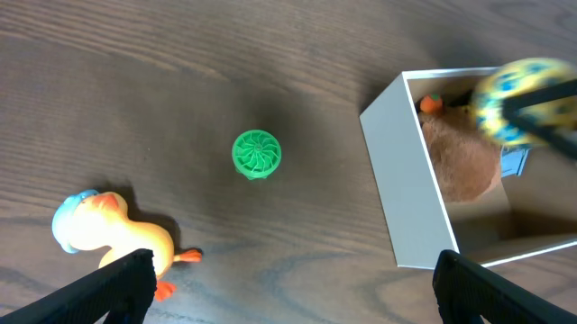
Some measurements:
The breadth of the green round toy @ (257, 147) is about 5.0 cm.
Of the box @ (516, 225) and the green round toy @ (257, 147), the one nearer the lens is the green round toy.
